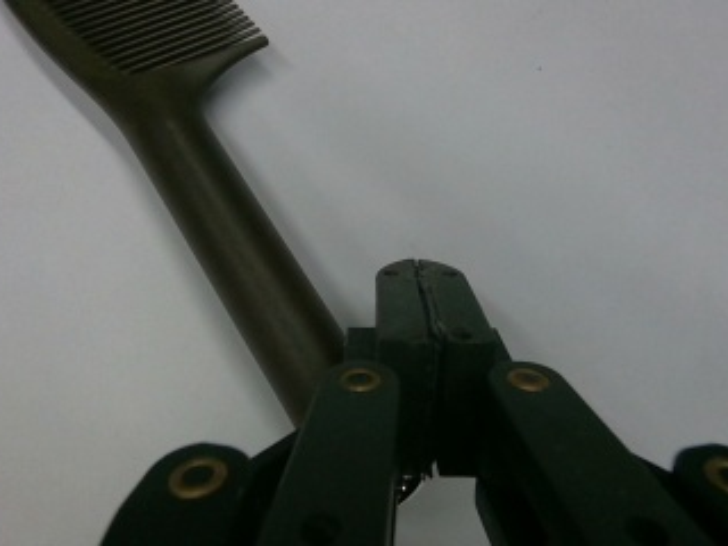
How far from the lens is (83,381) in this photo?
0.367 ft

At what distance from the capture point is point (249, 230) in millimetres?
93

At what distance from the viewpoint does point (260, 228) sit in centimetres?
9.5

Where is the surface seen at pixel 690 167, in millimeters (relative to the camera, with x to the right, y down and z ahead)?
(96, -31, 142)

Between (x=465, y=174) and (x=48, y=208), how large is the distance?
0.349 ft

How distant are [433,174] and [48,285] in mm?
99

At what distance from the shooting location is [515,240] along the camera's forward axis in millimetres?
130

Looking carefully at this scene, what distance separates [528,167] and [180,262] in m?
0.096

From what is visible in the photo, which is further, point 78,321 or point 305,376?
point 78,321

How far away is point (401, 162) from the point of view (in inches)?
5.28

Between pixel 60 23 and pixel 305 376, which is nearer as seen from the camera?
pixel 305 376

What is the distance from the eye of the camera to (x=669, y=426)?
119mm

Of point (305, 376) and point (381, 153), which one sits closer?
point (305, 376)

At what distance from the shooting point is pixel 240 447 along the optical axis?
0.110 meters

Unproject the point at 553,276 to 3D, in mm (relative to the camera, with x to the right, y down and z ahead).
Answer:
(50, 1, 128)

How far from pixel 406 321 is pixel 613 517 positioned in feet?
0.134

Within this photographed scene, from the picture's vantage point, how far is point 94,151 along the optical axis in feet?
0.420
